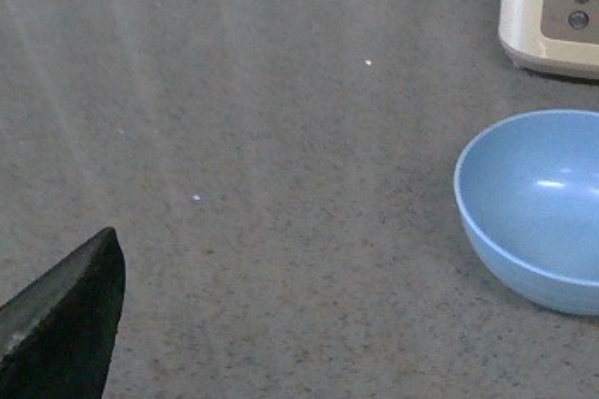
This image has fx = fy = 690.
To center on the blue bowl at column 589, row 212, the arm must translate right.
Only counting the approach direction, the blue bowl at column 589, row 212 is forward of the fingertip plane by 10 in.
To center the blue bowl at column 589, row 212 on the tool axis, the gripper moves 6 in to the right and 8 in down.
